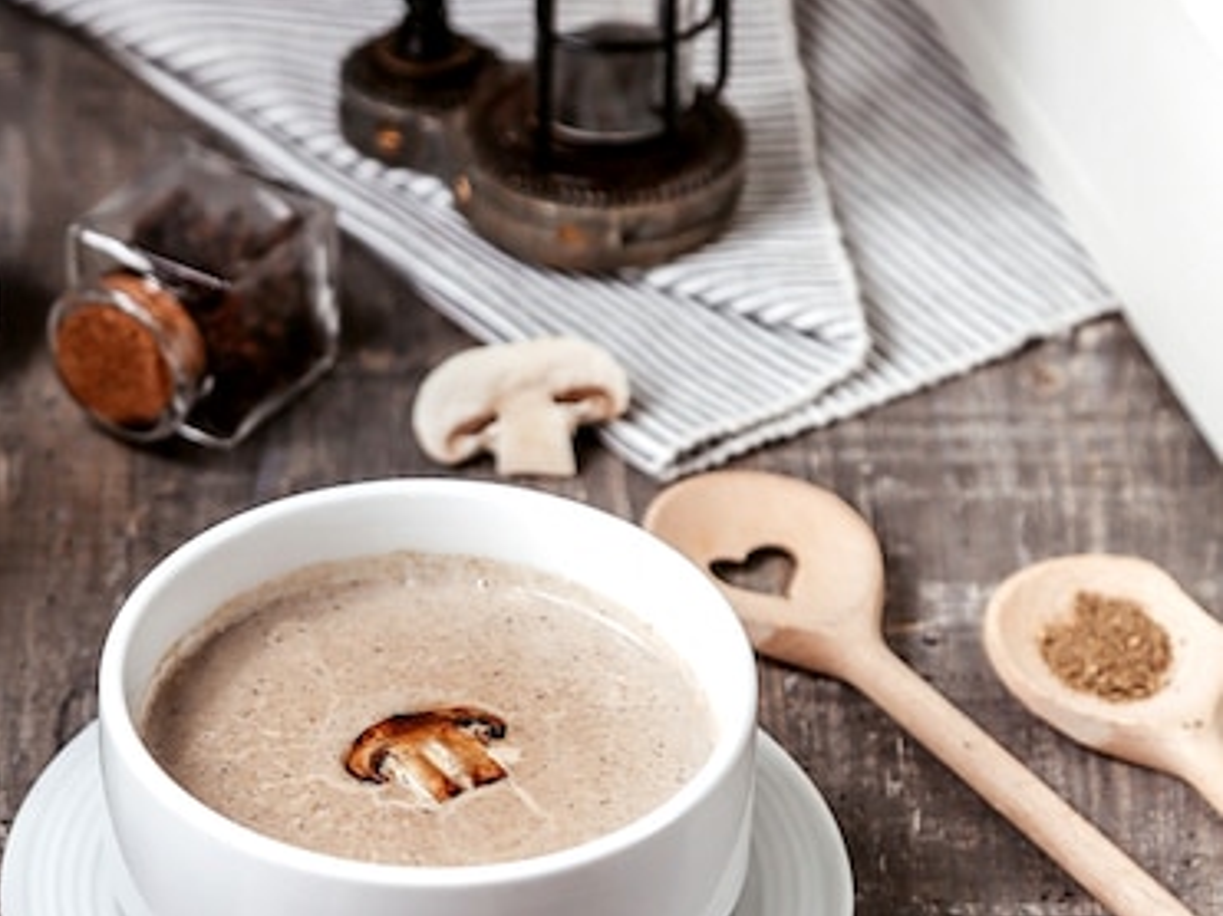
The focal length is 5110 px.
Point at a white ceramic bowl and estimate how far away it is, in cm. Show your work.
Location: (430, 914)
Opposite edges: (107, 802), (746, 808)
Size in pixels = √((746 - 107)² + (808 - 802)²) = 639 px
Physical size ≈ 11.5 cm
Distance from the camera = focal length × physical size / size in pixels = 5110 × 11.5 / 639 = 92.0 cm
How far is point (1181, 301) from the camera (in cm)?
111.7
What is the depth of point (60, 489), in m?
1.12
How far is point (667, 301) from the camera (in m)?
1.17
